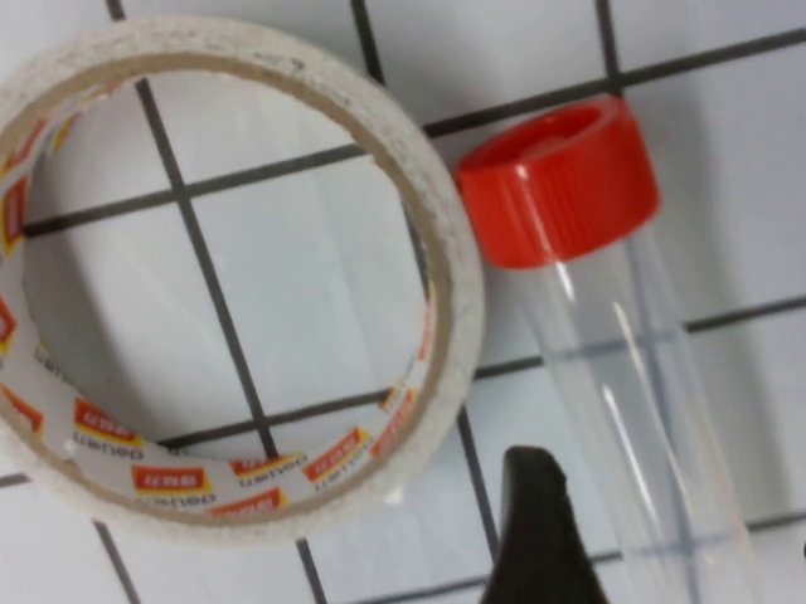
To bring the red cap at <561, 185> horizontally closer to the tape roll, is moving it rightward in the image the wrong way? -> yes
Would denying that the tape roll is to the left of the red cap at <561, 185> be a mistake? -> yes
If the photo is trimmed a little at a time from the bottom, which of the red cap at <561, 185> or the tape roll gets cut off first? -> the tape roll
Sweeping your gaze up the frame from its lower edge, which would you notice first, the tape roll or the red cap at <561, 185>? -> the tape roll
